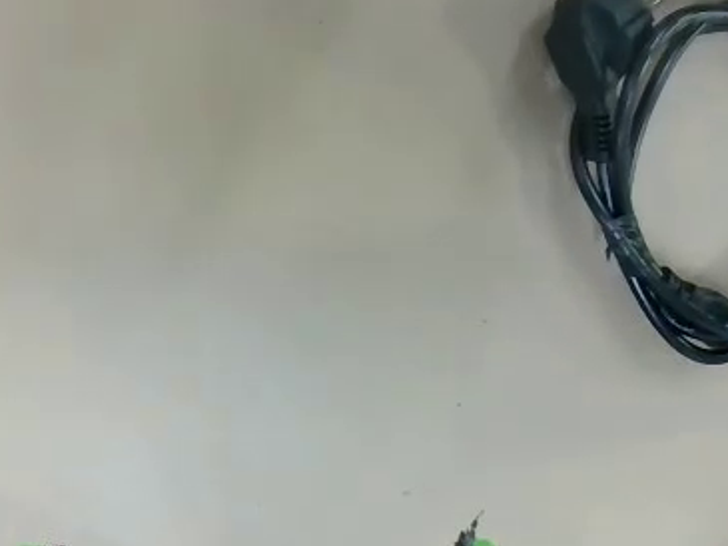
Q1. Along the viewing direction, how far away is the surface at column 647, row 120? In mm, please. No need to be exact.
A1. 266 millimeters

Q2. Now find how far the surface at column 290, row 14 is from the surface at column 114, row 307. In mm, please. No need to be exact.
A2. 131 millimeters

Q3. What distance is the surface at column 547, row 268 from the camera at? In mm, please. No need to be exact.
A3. 293 millimeters

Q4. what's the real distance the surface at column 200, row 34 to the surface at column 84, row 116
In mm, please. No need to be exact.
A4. 53 millimeters

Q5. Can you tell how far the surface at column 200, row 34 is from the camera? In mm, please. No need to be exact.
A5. 252 millimeters

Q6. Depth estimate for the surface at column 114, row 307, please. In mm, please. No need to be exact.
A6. 268 millimeters

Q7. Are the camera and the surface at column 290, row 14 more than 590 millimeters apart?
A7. no

